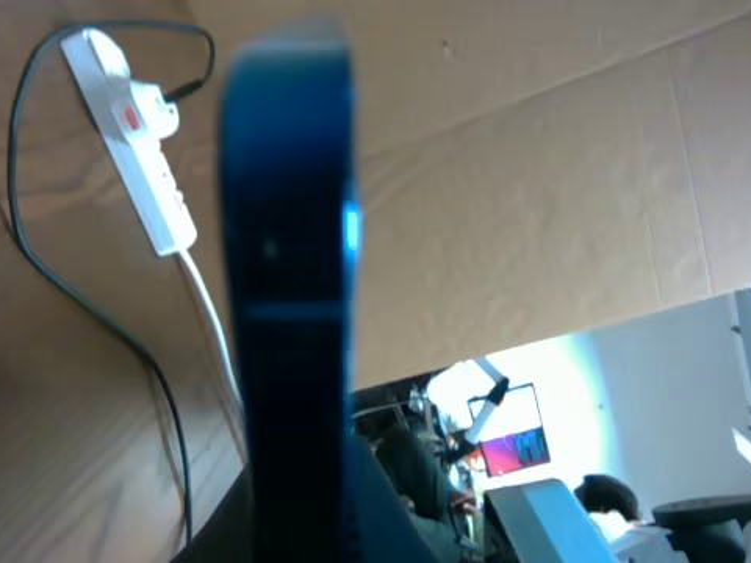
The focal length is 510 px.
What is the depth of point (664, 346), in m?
3.501
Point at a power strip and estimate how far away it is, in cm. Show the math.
Pixel: (135, 116)
Edges: (94, 29), (194, 240)
Span in the image = sqrt((194 - 94)^2 + (240 - 29)^2) = 233 px
Real span ≈ 20.5 cm
Depth = focal length * real span / span in the image = 510 * 20.5 / 233 = 44.9 cm
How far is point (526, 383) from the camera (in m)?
2.750
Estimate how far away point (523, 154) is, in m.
0.823
